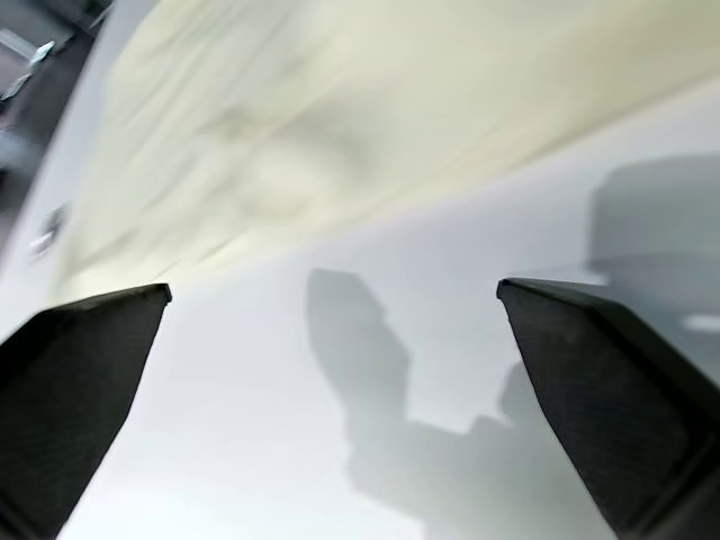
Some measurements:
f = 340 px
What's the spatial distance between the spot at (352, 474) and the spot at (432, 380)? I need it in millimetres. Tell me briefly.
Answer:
Close to 44 mm.
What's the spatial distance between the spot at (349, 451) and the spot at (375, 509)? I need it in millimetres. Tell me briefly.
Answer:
Close to 19 mm.
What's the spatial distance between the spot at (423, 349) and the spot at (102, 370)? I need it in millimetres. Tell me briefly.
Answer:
Close to 91 mm.
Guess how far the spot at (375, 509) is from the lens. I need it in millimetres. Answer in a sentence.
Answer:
It's about 114 mm away.
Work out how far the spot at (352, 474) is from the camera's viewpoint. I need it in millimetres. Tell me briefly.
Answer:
121 mm, roughly.
